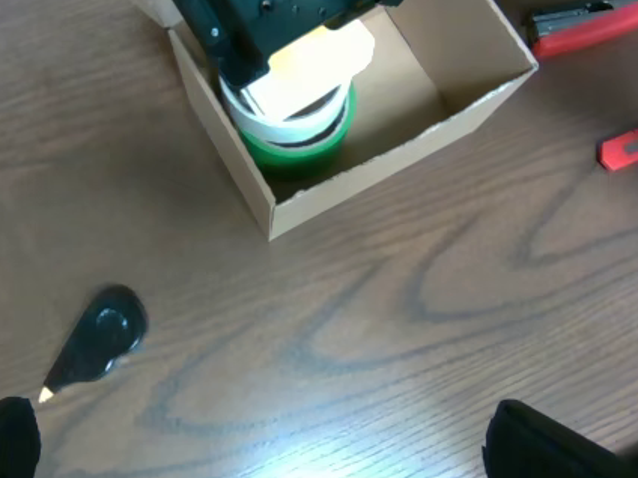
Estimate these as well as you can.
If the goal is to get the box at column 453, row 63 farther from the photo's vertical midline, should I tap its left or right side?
left

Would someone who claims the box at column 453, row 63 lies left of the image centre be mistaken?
yes

